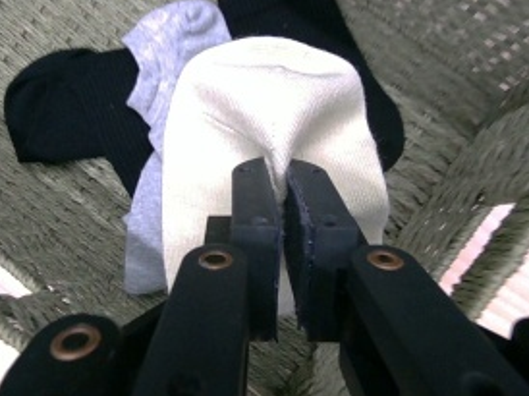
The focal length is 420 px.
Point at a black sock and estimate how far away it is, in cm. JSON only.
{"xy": [72, 122], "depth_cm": 27.0}
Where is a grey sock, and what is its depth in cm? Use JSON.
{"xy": [184, 28], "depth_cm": 26.3}
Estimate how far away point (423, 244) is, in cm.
23.2
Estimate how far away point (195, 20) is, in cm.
26.6
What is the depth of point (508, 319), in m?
0.268
